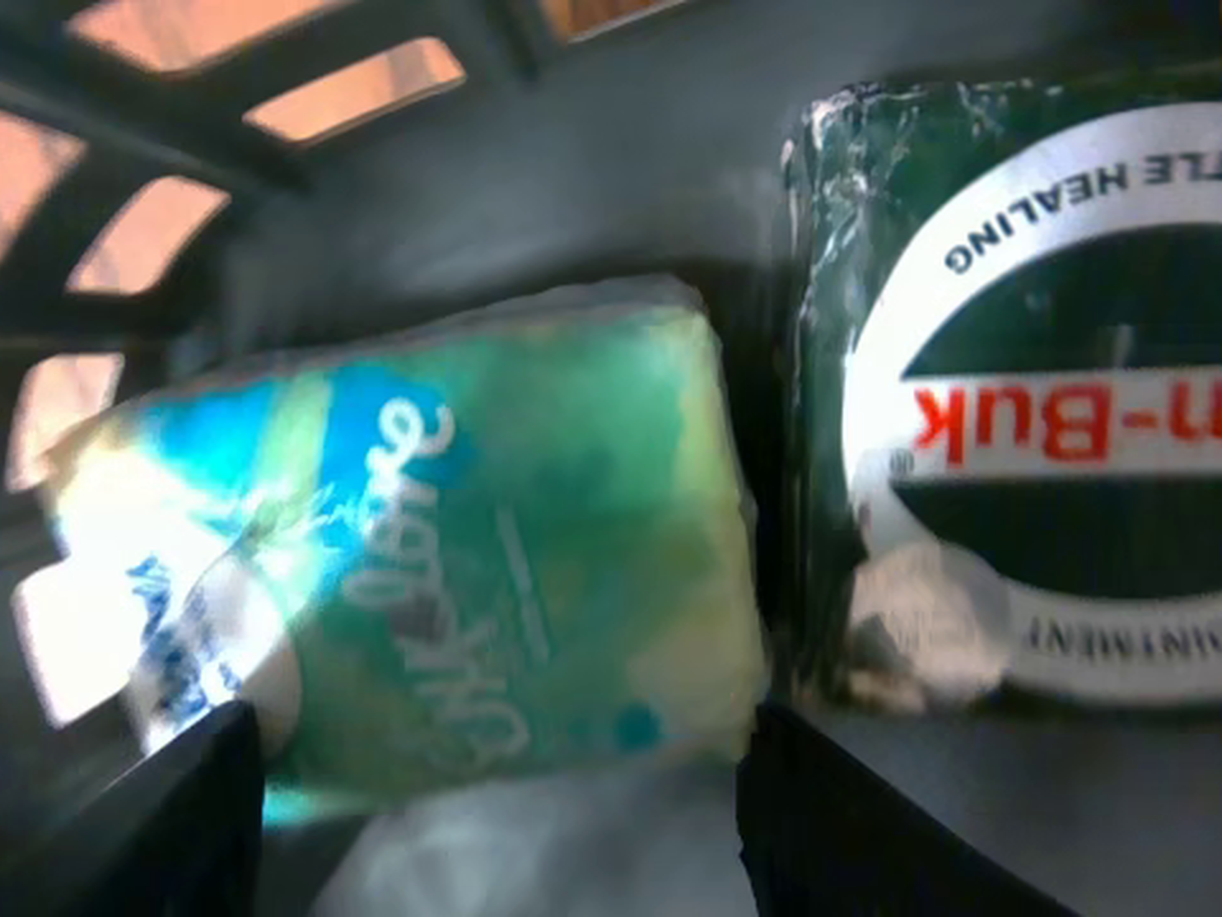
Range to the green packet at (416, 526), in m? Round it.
Approx. 0.09m.
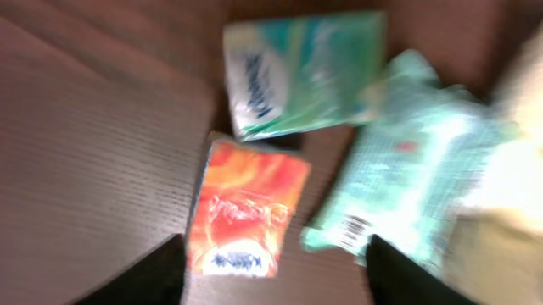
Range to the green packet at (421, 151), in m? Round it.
Approx. 0.15m.
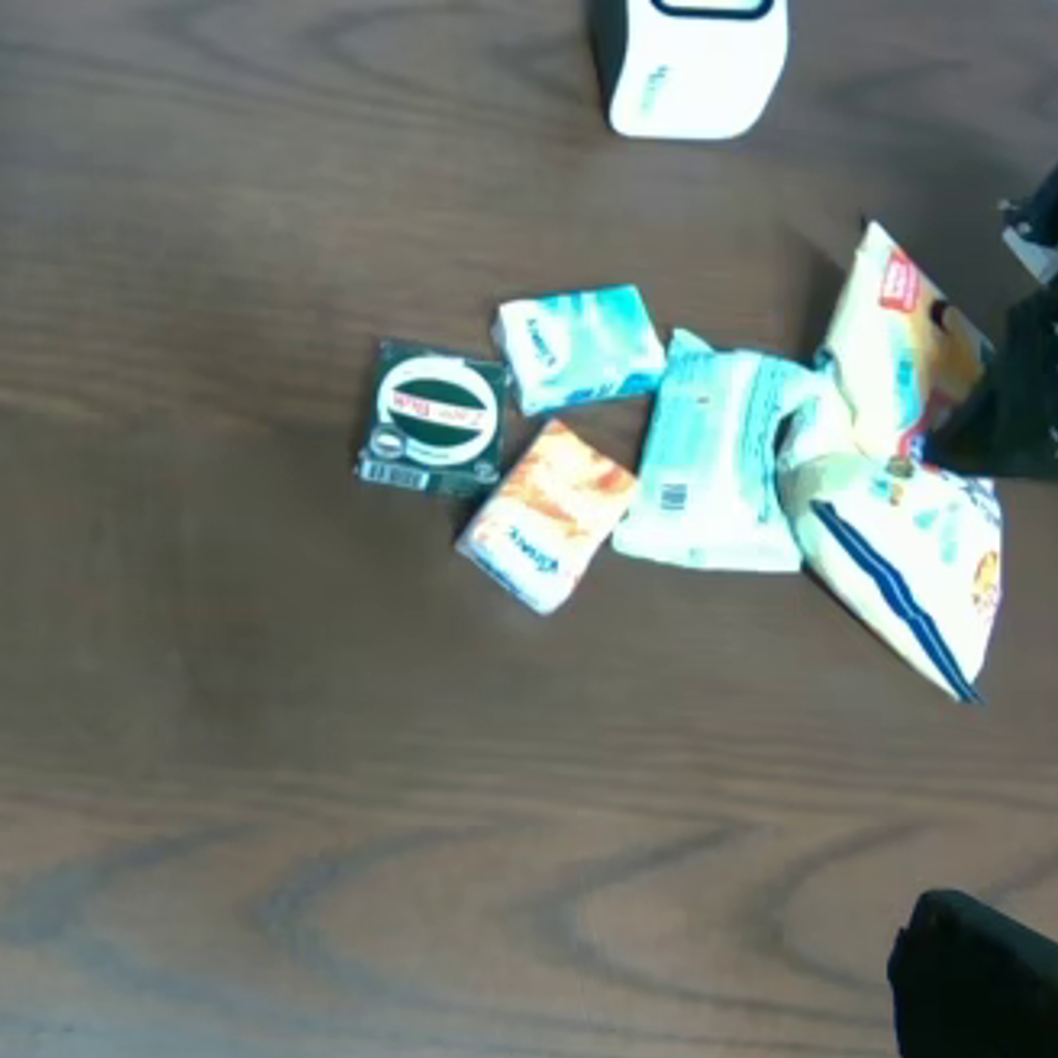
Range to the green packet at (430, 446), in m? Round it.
Approx. 0.47m.
